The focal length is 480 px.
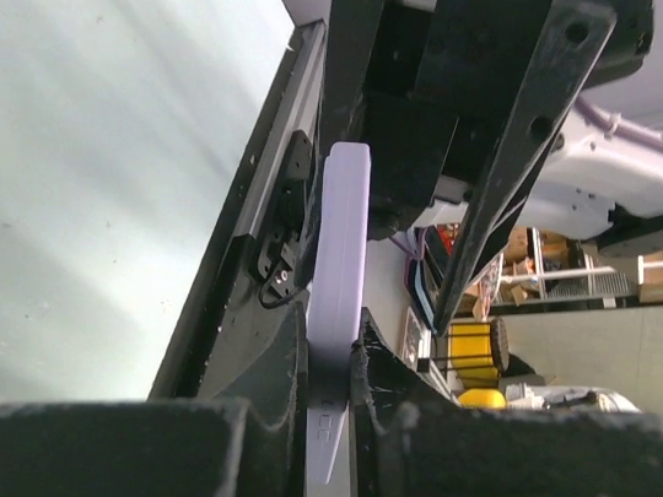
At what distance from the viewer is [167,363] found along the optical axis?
0.35 metres

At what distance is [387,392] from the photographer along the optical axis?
0.08m

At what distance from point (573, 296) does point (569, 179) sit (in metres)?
4.29

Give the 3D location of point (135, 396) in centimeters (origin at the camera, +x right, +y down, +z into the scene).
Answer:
(-13.0, 9.9, 31.6)

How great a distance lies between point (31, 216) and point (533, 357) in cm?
462.9

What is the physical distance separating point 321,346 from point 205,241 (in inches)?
12.28

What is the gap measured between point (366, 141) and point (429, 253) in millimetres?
728

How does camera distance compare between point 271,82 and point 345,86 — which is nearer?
point 345,86

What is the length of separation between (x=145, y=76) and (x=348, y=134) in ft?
0.82

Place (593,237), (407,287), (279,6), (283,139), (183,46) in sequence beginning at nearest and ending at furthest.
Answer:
(183,46)
(593,237)
(283,139)
(279,6)
(407,287)

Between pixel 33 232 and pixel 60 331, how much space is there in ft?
0.19

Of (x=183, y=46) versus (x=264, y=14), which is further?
(x=264, y=14)

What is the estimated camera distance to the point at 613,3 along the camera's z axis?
22.3 centimetres

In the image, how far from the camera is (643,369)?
13.241 ft

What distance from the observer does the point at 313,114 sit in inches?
23.80

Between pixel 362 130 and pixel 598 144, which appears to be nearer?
pixel 362 130

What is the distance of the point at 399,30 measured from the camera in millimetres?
191

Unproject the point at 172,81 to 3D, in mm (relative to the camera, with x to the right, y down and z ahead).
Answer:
(-128, -134, 388)

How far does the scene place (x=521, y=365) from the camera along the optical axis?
4172mm

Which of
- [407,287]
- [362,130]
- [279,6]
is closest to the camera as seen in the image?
[362,130]

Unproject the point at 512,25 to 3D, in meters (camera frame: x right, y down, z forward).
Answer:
(0.066, -0.081, 0.174)

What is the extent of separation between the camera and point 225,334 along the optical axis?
1.315 ft

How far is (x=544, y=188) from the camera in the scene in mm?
409
